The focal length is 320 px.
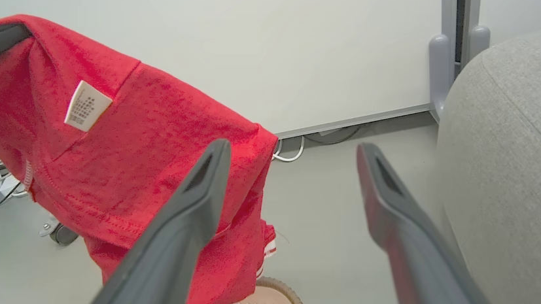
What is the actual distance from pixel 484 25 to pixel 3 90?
75.3 centimetres

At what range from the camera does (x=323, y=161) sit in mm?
803

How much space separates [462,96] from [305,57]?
37.8cm

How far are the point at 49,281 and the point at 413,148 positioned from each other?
35.48 inches

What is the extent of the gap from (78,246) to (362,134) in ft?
2.52

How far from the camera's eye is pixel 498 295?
286 millimetres

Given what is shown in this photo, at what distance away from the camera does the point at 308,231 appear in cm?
66.1

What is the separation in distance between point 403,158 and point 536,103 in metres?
0.48

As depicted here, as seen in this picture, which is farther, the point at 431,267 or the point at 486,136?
the point at 486,136

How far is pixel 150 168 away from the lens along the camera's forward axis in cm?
21.2

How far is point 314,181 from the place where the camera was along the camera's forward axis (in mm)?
762

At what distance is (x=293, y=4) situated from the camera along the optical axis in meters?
0.61

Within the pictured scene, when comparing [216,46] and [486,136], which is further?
[216,46]

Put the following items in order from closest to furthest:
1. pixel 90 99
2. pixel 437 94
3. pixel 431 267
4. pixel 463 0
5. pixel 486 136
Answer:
pixel 431 267 < pixel 90 99 < pixel 486 136 < pixel 463 0 < pixel 437 94

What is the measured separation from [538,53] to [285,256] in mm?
514

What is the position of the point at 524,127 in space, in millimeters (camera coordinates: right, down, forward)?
(220, -20, 255)

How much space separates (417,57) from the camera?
2.149ft

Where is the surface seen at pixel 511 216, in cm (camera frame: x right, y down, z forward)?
(20.1, 5.4, 25.1)

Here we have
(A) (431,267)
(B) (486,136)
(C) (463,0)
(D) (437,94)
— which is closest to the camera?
(A) (431,267)

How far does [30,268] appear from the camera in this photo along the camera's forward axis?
32.57 inches

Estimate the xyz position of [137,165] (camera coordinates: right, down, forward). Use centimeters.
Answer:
(-8.3, 0.8, 20.8)

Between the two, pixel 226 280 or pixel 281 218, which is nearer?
pixel 226 280

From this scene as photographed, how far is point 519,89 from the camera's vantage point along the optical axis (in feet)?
0.93
